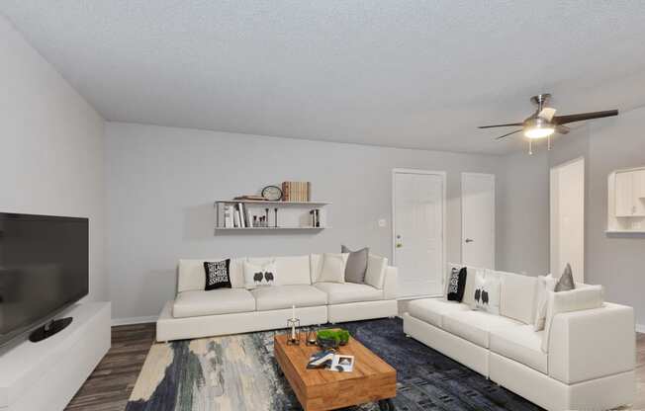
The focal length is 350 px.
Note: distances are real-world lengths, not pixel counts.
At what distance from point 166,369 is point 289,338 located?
1.08 m

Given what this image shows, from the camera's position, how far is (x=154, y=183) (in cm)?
453

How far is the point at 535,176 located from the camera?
595 cm

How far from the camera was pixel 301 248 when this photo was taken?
5.24 metres

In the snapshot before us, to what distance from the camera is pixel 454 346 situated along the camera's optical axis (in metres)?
3.03

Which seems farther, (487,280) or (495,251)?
(495,251)

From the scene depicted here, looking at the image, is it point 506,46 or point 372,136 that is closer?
point 506,46

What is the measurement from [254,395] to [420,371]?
1353mm

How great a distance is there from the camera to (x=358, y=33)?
231 centimetres

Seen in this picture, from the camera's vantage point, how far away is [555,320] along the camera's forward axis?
2.25 m

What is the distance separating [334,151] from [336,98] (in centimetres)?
197

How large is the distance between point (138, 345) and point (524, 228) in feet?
19.9

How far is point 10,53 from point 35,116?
1.57 feet

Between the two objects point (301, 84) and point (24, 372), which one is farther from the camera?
point (301, 84)

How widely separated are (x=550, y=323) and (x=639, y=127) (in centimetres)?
314

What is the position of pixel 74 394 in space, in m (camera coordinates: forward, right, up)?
(2.43, -1.72, -1.32)

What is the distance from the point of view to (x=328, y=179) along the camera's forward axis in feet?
17.9

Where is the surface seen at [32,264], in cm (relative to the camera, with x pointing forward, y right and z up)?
(213, -177, -36)

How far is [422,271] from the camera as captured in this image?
6.01m

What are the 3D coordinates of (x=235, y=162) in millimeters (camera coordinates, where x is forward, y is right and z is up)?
(4918, -1215, 604)

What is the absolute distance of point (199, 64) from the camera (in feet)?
9.09

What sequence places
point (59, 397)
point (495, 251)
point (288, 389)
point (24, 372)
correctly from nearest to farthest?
point (24, 372)
point (59, 397)
point (288, 389)
point (495, 251)

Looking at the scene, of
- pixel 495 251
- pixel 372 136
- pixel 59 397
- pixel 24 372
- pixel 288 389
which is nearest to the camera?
pixel 24 372
